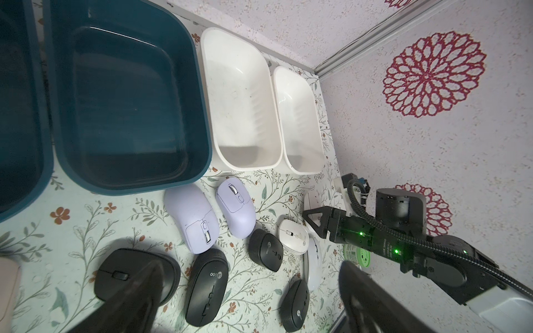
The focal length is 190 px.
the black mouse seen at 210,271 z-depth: 28.1cm.
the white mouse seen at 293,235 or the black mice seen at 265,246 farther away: The white mouse.
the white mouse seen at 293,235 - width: 6.0cm.
